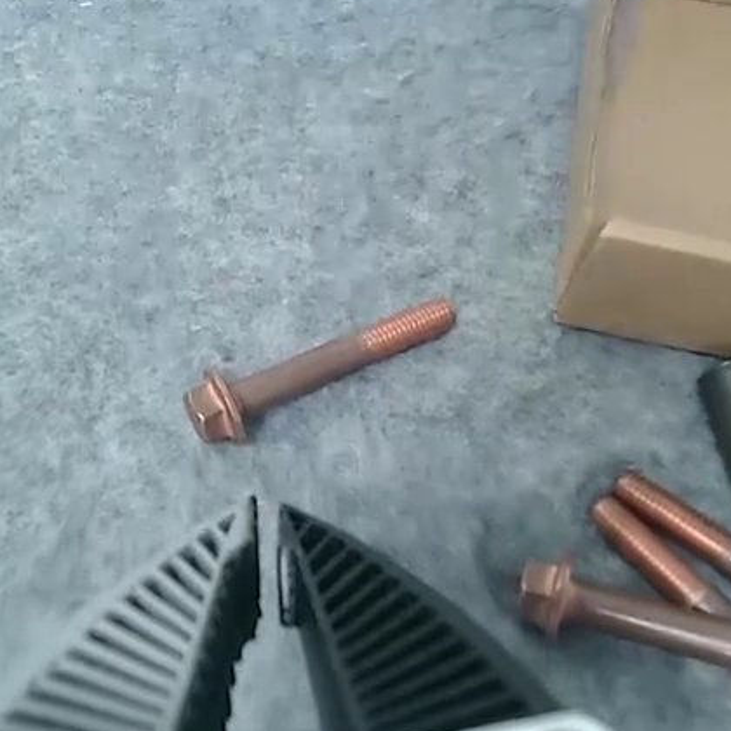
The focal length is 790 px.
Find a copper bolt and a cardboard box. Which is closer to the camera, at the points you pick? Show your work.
Copper bolt: at (218, 404), depth ≈ 17.8 cm
Cardboard box: at (714, 51), depth ≈ 23.9 cm
Comparison: 17.8 < 23.9
Closer to the camera: copper bolt
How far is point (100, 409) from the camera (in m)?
0.191
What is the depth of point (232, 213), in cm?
21.5
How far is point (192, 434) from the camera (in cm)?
18.8
